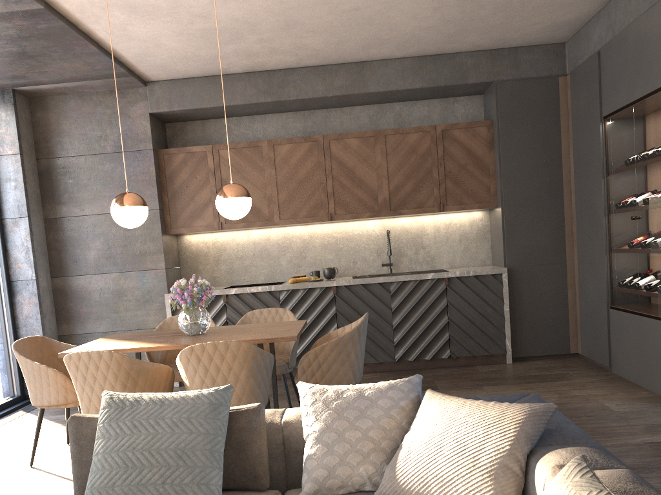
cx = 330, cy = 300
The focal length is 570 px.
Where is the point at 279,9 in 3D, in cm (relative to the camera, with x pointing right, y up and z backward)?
(-38, 214, -421)

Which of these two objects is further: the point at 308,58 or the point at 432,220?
the point at 432,220

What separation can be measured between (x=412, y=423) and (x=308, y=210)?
158 inches

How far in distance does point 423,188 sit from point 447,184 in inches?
9.5

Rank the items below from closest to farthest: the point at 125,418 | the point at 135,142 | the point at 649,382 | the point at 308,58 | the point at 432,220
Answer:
1. the point at 125,418
2. the point at 649,382
3. the point at 308,58
4. the point at 135,142
5. the point at 432,220

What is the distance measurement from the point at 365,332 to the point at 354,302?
2.02 metres

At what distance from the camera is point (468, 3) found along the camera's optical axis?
4.36m

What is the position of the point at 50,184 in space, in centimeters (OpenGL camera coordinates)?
(-283, 116, -575)

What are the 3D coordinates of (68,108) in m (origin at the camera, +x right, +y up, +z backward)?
(-2.61, 1.90, -5.67)

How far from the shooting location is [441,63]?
18.0ft

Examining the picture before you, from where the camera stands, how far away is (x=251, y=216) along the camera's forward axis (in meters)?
5.84

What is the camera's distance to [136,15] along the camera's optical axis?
411cm

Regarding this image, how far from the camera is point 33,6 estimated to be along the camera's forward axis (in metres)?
3.73

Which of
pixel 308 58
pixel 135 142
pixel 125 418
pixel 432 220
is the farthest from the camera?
pixel 432 220

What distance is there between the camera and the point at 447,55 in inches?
216

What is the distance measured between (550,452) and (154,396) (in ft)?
4.68

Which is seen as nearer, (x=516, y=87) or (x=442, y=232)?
(x=516, y=87)

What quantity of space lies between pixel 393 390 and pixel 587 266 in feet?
12.4

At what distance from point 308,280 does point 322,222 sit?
0.66m

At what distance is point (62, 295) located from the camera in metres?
5.85

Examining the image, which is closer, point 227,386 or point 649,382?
point 227,386

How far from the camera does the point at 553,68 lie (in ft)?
17.9

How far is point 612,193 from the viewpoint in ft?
15.6
